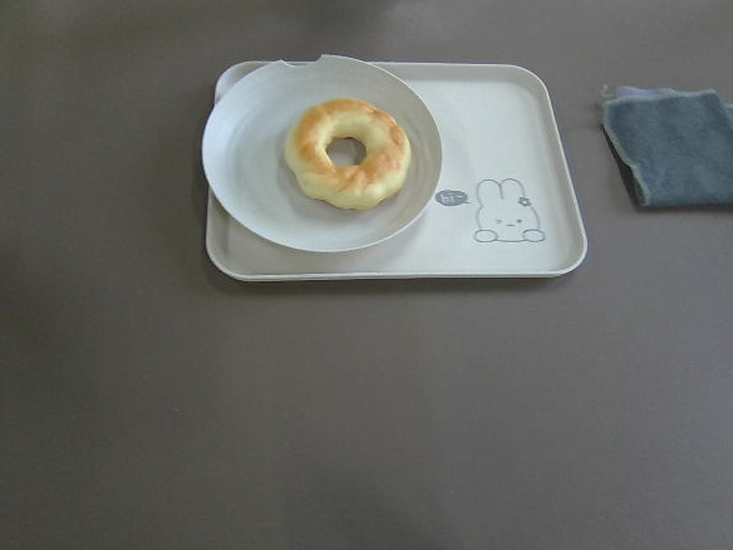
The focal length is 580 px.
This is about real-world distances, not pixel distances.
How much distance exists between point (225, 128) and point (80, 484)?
29.6cm

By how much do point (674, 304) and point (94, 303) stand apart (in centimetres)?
45.9

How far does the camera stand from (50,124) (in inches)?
19.97

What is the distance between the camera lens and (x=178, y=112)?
523 mm

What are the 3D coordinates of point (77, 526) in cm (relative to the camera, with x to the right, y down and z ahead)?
(-19.1, 16.7, 38.3)

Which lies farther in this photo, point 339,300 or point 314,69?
point 314,69

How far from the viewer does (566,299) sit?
471 mm

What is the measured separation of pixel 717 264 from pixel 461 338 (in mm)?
232

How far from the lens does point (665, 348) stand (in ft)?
1.511

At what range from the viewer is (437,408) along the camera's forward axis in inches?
16.93

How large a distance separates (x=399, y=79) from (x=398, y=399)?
11.15 inches

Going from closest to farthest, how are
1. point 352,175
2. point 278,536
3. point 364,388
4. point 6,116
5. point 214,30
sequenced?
point 278,536, point 364,388, point 352,175, point 6,116, point 214,30

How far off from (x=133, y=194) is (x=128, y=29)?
0.611ft

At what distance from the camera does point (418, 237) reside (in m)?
0.480

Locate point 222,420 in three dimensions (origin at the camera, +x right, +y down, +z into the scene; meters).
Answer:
(-0.103, 0.104, 0.417)

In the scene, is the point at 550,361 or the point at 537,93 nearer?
the point at 550,361

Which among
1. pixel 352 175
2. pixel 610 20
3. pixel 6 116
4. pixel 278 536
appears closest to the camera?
pixel 278 536

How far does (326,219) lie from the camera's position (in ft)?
1.579

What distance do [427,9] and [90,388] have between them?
469 millimetres

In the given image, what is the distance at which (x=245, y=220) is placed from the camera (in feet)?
1.516

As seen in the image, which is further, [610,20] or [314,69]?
[610,20]

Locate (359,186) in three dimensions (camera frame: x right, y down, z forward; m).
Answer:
(-0.006, -0.071, 0.469)

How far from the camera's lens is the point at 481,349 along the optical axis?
450mm
